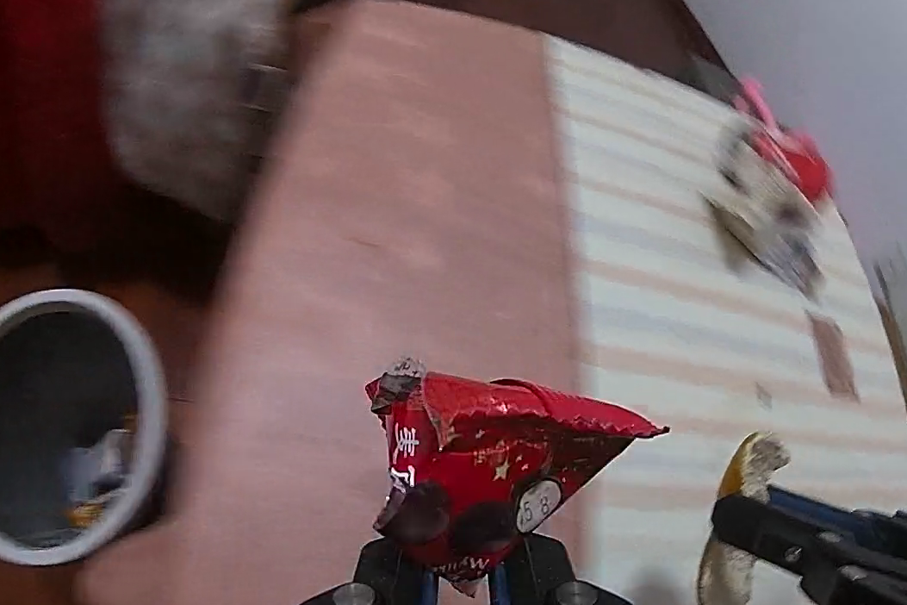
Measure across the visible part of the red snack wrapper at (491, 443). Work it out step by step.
Physical size ≈ 3.5 cm
Edge pixels: (433, 372), (551, 515)
Size in the image = √((551 − 433)² + (515 − 372)²) = 185 px
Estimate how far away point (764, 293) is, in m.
0.382
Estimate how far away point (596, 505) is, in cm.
26.5
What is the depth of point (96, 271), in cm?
68.2
